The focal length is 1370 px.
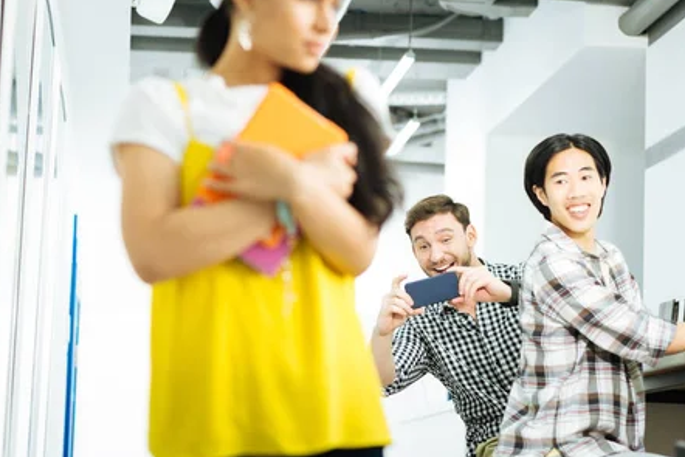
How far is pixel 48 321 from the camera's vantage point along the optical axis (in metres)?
4.94

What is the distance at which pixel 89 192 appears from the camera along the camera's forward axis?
19.9 feet

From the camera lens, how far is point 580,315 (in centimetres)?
278

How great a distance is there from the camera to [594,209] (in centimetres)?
301

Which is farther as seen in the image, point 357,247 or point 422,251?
point 422,251

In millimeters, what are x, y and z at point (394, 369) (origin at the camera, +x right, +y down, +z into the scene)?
(136, 369, 3584)

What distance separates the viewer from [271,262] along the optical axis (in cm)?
147

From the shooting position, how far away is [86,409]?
566 cm

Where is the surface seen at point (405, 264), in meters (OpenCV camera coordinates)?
(0.67, 0.38, 14.66)

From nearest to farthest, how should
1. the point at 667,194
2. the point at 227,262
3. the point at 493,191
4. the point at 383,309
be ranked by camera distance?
the point at 227,262 → the point at 383,309 → the point at 667,194 → the point at 493,191

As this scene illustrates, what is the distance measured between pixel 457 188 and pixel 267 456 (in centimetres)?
974

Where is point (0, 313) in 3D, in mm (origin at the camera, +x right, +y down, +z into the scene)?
(-737, 184, 2969)

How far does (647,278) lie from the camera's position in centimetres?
810

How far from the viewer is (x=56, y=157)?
214 inches

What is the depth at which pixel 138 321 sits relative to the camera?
224 inches

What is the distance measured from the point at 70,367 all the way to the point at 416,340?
331cm

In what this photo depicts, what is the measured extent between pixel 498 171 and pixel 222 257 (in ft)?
29.3

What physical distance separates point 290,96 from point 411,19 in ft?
28.1

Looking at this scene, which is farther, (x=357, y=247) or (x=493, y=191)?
(x=493, y=191)

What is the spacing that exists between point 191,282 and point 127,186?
0.12 metres

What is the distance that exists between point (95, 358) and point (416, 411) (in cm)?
625

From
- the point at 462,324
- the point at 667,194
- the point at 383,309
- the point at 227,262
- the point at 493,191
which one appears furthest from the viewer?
the point at 493,191
